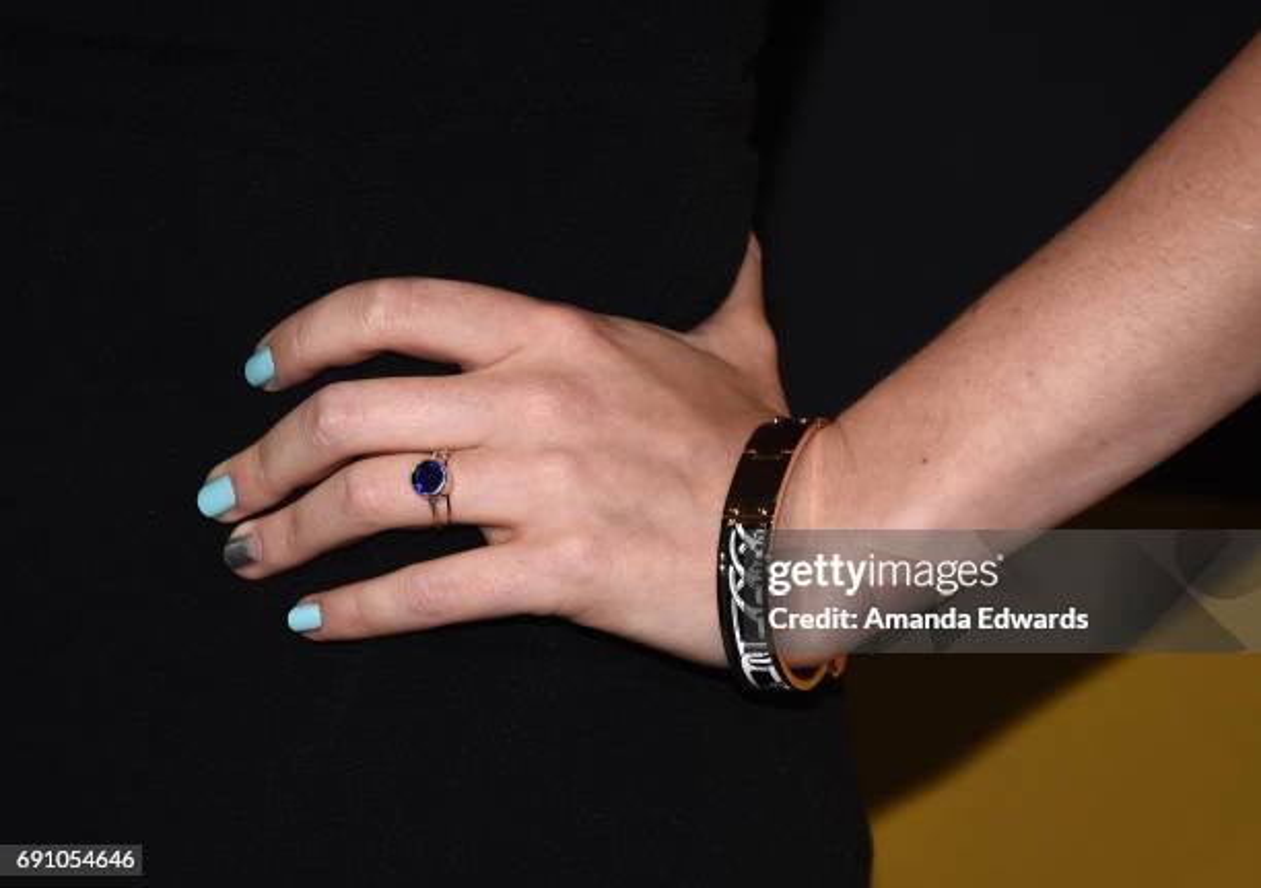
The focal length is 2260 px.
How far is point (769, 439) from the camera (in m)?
0.571
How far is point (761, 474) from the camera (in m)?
0.564
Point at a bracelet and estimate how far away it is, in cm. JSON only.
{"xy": [753, 557], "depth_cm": 55.8}
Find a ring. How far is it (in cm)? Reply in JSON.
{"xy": [435, 485], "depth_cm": 53.6}
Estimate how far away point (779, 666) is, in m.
0.554
